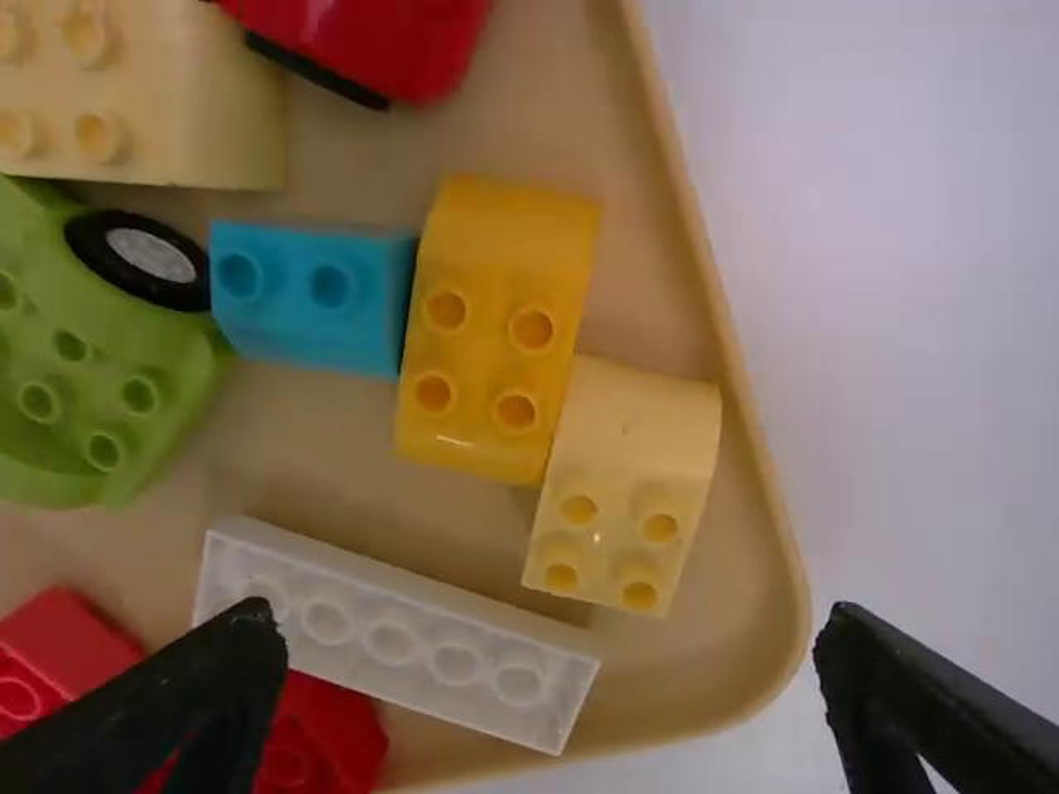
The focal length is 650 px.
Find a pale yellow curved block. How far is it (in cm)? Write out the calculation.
Location: (637, 437)
Opposite edges: (598, 603), (653, 374)
Size in the image = √((653 − 598)² + (603 − 374)²) = 236 px
Actual size ≈ 4.9 cm
Distance from the camera = focal length × actual size ÷ size in the image = 650 × 4.9 ÷ 236 = 13.5 cm
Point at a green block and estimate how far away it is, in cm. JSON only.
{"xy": [108, 373], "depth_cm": 13.0}
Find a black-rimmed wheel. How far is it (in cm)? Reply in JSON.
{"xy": [144, 257], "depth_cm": 12.9}
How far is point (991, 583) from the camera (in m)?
0.149
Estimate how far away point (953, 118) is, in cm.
12.1
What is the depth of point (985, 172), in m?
0.123
